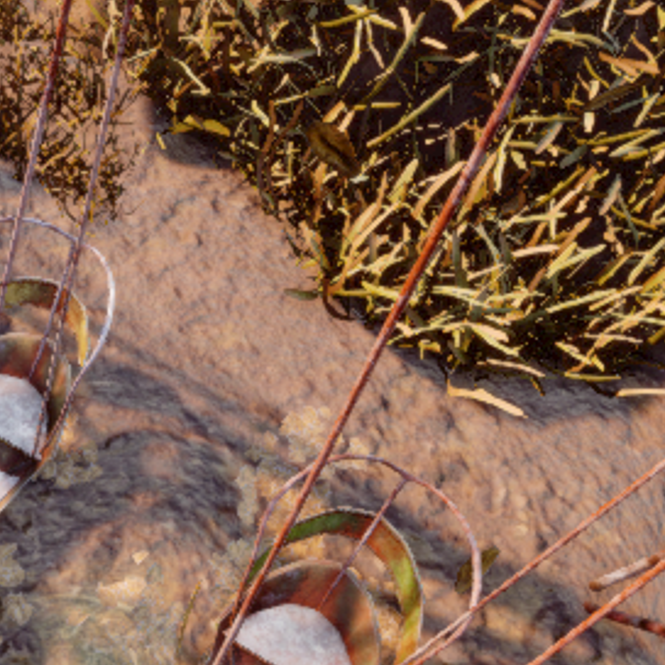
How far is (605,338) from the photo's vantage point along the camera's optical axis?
7.68 meters

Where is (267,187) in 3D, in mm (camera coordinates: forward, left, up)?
(8170, 721, 1417)

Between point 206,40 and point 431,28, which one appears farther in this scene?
point 431,28

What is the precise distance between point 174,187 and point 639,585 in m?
6.04

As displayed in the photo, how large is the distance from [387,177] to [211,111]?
7.43 feet

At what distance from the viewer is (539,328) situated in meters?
7.25

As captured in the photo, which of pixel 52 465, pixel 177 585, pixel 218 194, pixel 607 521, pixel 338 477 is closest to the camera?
pixel 177 585

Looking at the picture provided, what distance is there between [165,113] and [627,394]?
5.26 meters

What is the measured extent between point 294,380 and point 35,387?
2.15 m

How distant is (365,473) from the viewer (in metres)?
6.12

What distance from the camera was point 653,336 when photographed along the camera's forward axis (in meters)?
7.66

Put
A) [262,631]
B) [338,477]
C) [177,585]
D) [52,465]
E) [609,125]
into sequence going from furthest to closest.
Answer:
1. [609,125]
2. [338,477]
3. [52,465]
4. [177,585]
5. [262,631]

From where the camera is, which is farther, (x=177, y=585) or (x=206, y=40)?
(x=206, y=40)

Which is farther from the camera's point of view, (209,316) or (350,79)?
(350,79)

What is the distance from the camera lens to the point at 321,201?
7.20 meters

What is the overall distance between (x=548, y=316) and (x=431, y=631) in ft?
10.2

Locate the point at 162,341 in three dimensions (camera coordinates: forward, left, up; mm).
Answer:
(6375, 1432, -90)

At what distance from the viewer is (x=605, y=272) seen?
25.2 feet

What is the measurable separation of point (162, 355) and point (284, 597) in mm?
2365

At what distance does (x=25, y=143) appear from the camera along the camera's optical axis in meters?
7.14

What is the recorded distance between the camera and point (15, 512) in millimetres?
5063

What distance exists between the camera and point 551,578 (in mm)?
5988

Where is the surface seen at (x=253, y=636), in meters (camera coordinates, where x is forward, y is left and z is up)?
(4.53, 0.49, -1.85)
